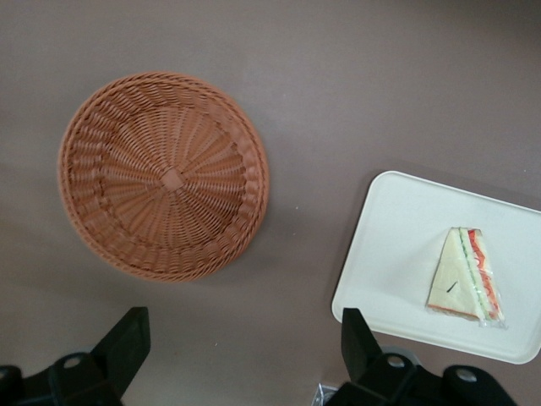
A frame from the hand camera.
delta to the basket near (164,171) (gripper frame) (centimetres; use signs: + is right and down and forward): [-15.0, -5.1, +34.6]
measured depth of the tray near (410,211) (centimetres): 52.3
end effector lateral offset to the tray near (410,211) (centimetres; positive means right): +23.4
